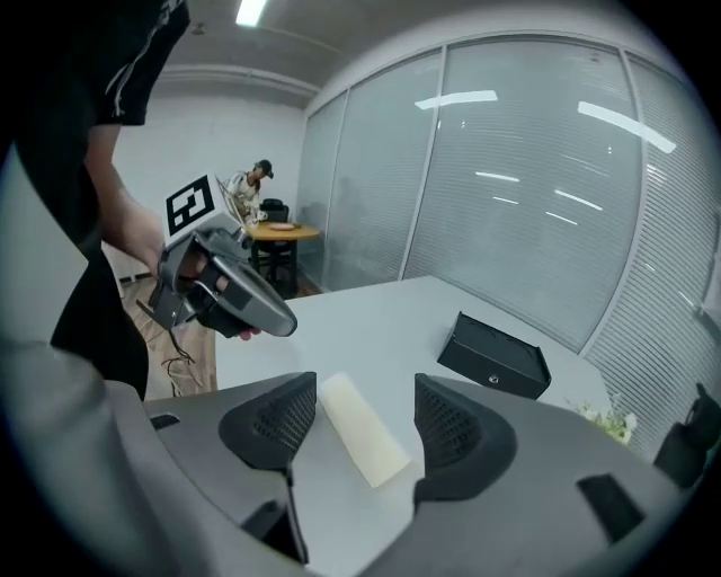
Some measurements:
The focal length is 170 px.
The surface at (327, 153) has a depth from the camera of 1.714 m.
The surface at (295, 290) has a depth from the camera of 2.122 m.
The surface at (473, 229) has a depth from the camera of 0.793 m.
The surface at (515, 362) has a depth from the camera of 0.291 m.
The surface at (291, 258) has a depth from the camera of 1.899 m.
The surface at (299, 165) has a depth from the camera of 2.373 m.
